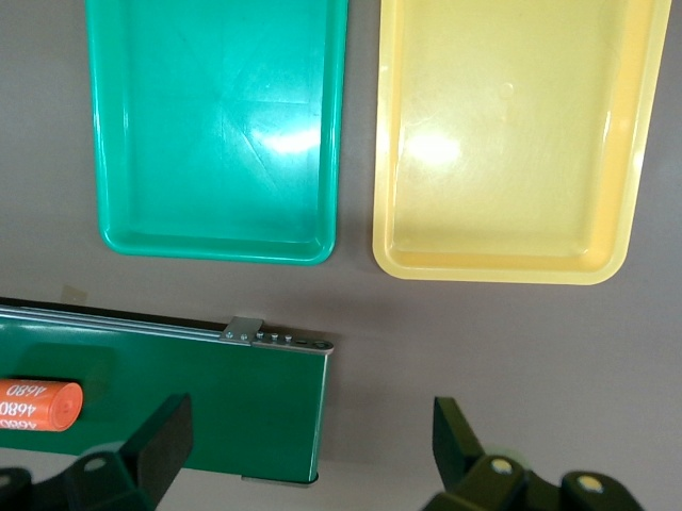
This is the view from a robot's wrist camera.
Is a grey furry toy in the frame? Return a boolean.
False
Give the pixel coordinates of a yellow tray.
column 512, row 138
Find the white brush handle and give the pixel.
White brush handle not visible
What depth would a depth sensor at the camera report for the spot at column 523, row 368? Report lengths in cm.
48.1 cm
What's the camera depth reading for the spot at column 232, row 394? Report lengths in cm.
42.4 cm
